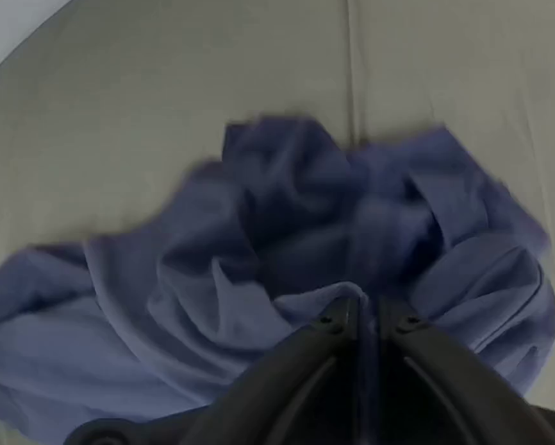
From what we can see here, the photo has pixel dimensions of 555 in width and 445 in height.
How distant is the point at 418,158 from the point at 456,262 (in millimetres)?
61

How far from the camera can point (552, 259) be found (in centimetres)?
14.2

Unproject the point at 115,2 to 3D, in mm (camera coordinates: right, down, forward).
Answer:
(-225, -262, 387)

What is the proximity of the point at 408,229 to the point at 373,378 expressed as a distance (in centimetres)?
8.6

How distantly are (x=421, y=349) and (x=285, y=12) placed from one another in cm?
26.4

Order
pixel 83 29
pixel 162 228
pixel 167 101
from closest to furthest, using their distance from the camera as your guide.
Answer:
pixel 162 228, pixel 167 101, pixel 83 29

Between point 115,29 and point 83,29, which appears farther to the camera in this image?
point 83,29

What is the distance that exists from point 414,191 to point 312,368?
0.389 feet

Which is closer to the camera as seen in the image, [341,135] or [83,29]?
[341,135]

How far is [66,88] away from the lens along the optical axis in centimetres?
36.4

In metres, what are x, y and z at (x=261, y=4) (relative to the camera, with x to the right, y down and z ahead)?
(-0.021, -0.179, 0.269)

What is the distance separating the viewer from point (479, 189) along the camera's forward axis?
156mm

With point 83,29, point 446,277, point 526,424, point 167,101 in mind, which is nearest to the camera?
point 526,424

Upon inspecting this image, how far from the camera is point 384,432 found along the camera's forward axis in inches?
3.62

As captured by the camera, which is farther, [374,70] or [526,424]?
[374,70]

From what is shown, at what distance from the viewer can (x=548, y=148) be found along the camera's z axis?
0.501 feet

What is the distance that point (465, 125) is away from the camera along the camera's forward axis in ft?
0.577

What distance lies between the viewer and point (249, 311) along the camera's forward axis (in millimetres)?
171

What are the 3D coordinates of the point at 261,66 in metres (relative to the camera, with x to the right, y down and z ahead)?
(-0.015, -0.110, 0.247)

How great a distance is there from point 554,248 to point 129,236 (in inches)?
10.29

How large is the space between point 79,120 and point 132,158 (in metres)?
0.112

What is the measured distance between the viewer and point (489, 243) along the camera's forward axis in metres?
0.141

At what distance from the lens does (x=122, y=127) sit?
29.3cm
